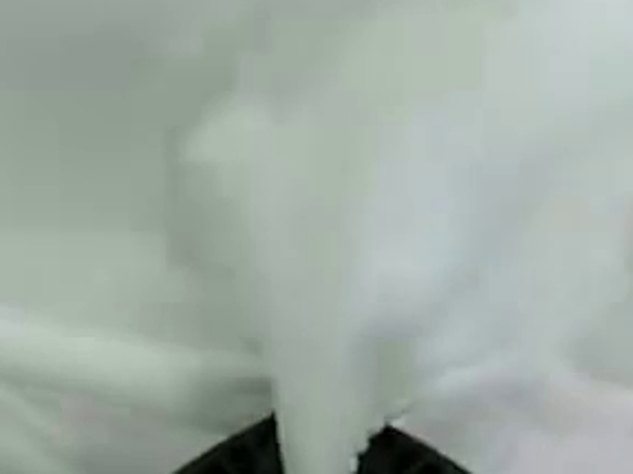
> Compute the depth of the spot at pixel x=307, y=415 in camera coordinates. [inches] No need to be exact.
The spot at pixel x=307, y=415 sits about 5 inches away.
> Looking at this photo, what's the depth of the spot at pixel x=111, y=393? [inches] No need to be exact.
Roughly 6 inches from the viewpoint.
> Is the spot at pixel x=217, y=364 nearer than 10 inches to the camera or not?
Yes.
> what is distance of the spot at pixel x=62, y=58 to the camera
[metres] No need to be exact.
It's about 0.14 metres away.
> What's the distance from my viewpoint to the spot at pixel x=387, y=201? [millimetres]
It's 139 millimetres away.
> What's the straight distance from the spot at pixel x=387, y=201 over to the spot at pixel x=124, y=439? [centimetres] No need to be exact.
About 6 centimetres.
